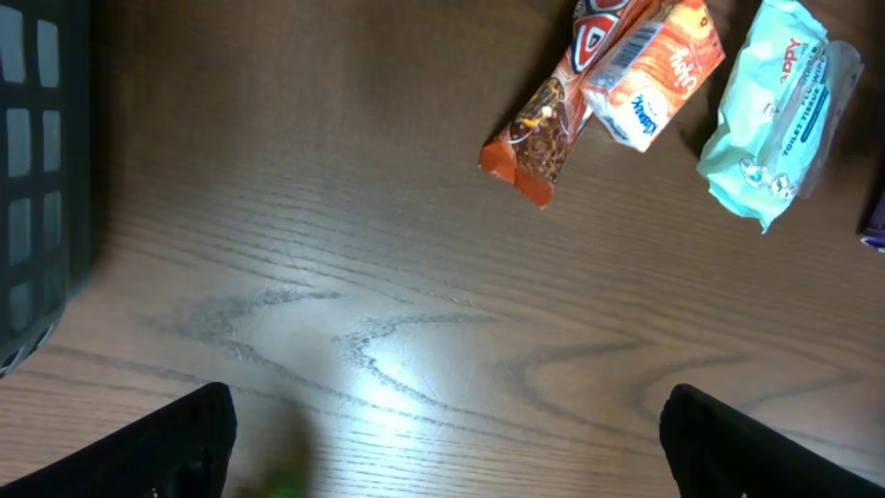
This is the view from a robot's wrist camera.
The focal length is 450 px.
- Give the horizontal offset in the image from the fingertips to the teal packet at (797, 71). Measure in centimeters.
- Roughly 20.0 centimeters right.
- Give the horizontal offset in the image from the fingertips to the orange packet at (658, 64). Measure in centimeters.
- Roughly 11.2 centimeters right.
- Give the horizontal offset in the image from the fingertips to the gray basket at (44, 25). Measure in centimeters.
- Roughly 17.3 centimeters left.
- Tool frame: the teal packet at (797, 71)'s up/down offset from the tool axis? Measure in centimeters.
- 5.2 centimeters up in the wrist view.
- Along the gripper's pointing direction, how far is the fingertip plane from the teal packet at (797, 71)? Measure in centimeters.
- About 20.1 centimeters along the axis.
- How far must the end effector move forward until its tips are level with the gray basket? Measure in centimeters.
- About 14.4 centimeters along the axis.
